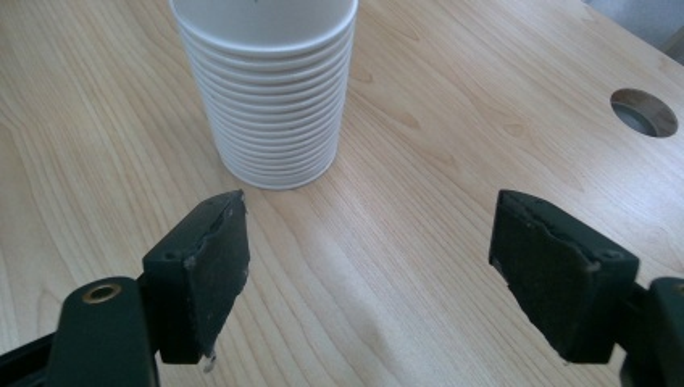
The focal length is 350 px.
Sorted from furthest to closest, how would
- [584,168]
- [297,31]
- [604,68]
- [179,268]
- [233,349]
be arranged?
[604,68], [584,168], [233,349], [297,31], [179,268]

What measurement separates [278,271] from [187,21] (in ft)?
0.382

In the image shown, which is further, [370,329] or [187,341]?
[370,329]

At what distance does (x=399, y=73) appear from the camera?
260 millimetres

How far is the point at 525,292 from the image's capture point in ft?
0.276

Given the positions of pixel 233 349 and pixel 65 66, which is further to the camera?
pixel 65 66

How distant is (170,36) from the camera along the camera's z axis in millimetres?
256

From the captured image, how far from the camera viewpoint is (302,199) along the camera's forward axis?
0.657 ft

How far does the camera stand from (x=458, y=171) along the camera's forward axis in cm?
22.0

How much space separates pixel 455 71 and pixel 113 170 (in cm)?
24.1

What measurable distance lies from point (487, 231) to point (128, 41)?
27.6cm

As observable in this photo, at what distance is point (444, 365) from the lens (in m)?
0.163

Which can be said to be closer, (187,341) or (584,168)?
(187,341)

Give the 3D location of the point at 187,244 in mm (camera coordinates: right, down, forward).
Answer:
(-31, 10, 70)

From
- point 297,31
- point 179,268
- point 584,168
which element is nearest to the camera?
point 179,268

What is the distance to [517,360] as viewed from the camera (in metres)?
0.168

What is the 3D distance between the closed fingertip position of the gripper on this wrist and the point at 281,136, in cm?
6.9

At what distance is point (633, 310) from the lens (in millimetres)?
63

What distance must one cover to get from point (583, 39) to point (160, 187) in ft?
1.168

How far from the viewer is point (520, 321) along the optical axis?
0.177 metres

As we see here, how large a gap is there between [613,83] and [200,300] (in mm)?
341

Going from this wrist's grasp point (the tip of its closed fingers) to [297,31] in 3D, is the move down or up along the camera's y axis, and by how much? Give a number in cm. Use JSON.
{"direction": "up", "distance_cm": 6.2}

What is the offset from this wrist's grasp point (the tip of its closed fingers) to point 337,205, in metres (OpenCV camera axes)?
(-0.011, 0.001, 0.088)

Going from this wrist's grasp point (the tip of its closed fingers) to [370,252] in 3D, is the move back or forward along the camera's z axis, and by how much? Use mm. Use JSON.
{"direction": "forward", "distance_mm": 75}

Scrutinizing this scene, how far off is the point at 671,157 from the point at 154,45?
37.5 centimetres

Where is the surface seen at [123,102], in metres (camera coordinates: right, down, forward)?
(-0.139, -0.058, 0.222)

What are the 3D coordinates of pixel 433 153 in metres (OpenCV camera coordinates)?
(0.059, -0.025, 0.225)
